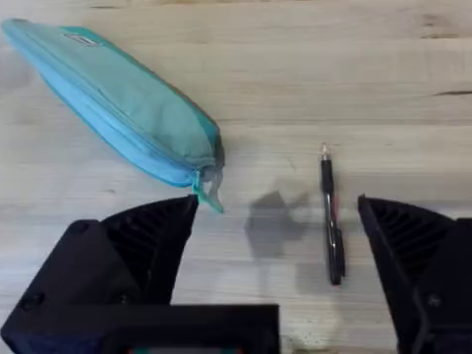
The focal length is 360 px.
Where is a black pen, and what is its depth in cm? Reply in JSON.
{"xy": [332, 231], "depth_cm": 36.9}
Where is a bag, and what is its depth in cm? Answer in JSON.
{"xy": [148, 122], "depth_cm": 31.5}
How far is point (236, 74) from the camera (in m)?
0.395
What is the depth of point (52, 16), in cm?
41.9
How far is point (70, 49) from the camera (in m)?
0.337
